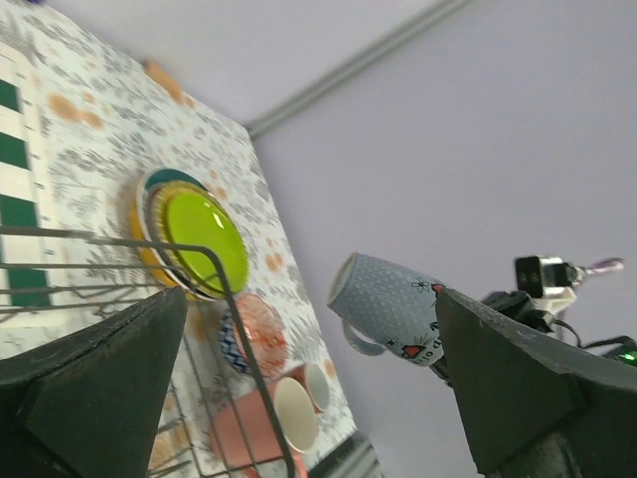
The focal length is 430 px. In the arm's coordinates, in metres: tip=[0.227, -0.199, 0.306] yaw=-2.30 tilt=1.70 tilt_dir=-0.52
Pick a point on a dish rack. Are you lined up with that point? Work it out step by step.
Dish rack: at (82, 304)
Going straight down, the gripper lands: left of the picture
Offset right in the picture ≈ 0.037 m
Offset up in the picture ≈ 0.193 m
Picture right, in the arm's axes = (cos(yaw), sin(yaw)) = (cos(-2.30), sin(-2.30)) = (-0.666, -0.746)
Picture up, in the arm's axes = (-sin(yaw), cos(yaw)) = (0.746, -0.666)
Move = offset right * picture right + offset up * picture up = 0.037 * (-0.666, -0.746) + 0.193 * (0.746, -0.666) = (0.119, -0.156) m
Goal = tip + move = (0.227, -0.199) + (0.119, -0.156) = (0.346, -0.355) m
Distance to move = sqrt(0.119^2 + (-0.156)^2) = 0.196 m
Lined up (within 0.02 m)? 0.196 >= 0.02, so no
